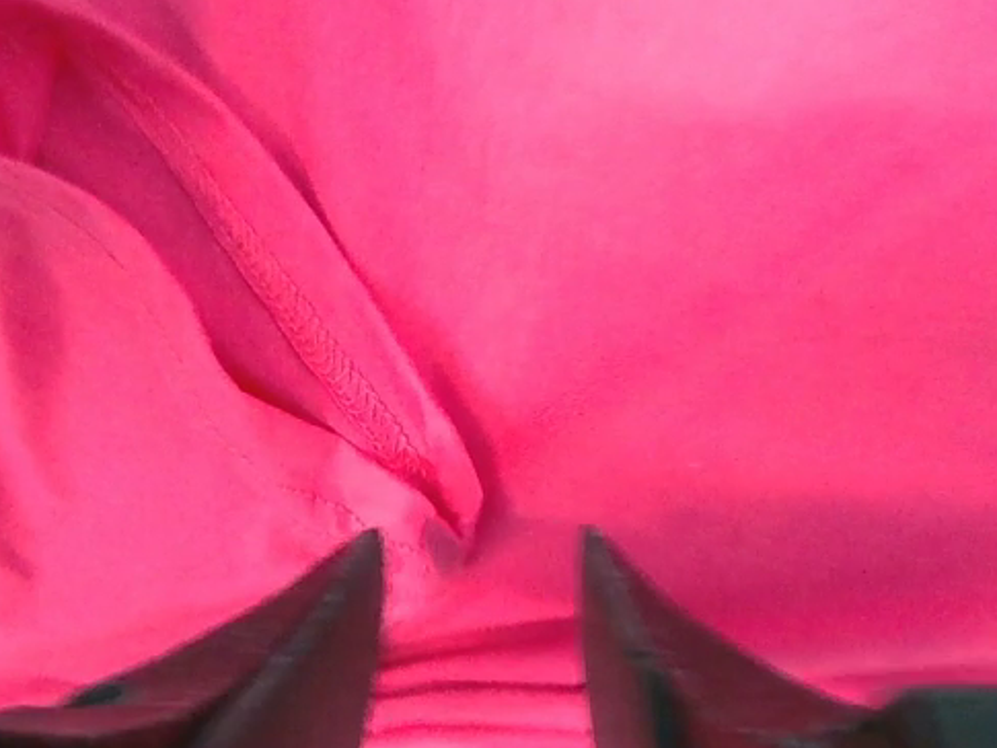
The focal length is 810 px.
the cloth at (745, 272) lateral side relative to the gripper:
right
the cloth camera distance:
15.5 cm
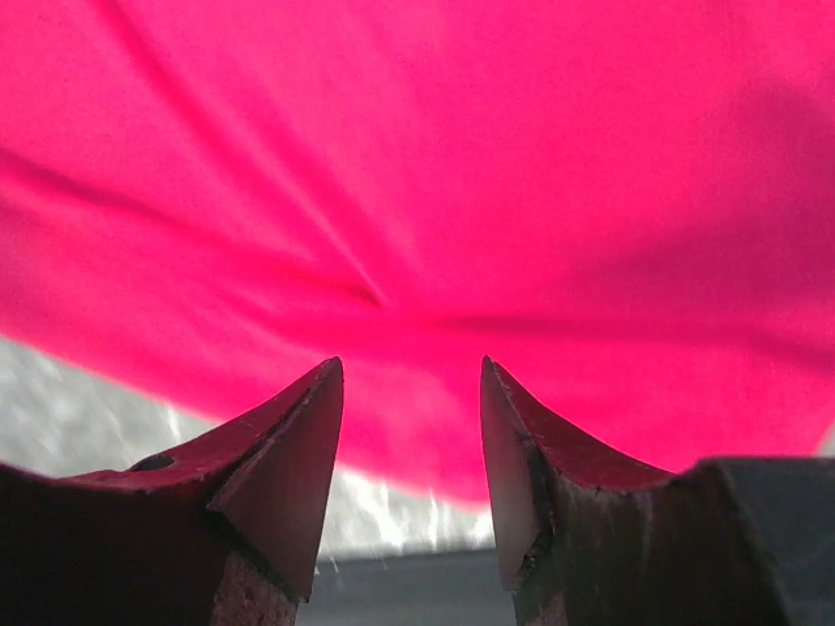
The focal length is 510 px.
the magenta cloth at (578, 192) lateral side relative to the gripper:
right
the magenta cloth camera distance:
18.0 cm
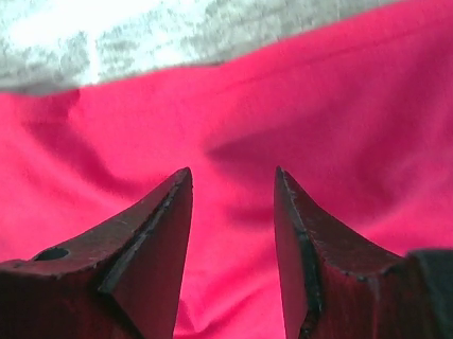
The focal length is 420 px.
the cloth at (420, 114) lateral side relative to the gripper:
right
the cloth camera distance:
14.7 cm
